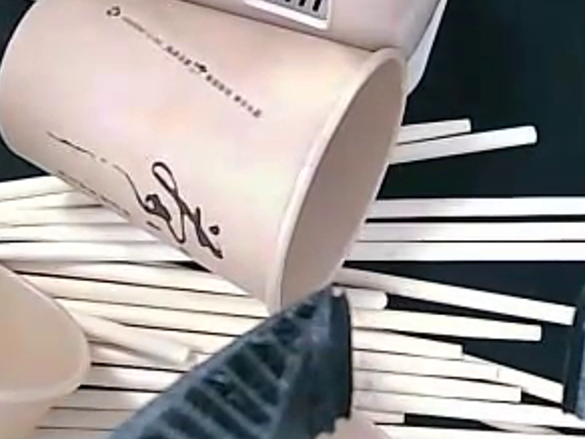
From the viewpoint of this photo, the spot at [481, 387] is 0.270 m away.
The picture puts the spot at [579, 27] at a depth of 0.280 m.
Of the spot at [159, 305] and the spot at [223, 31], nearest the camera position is the spot at [223, 31].
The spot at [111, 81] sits 0.220 m from the camera.
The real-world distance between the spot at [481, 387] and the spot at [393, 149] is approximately 0.077 m.
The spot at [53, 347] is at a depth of 0.256 m.
